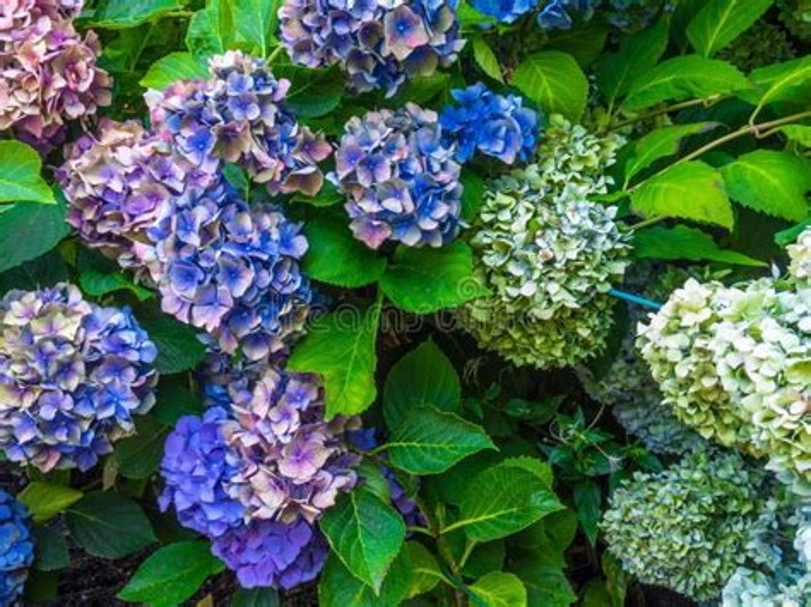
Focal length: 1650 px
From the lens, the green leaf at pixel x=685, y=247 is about 153 cm away.
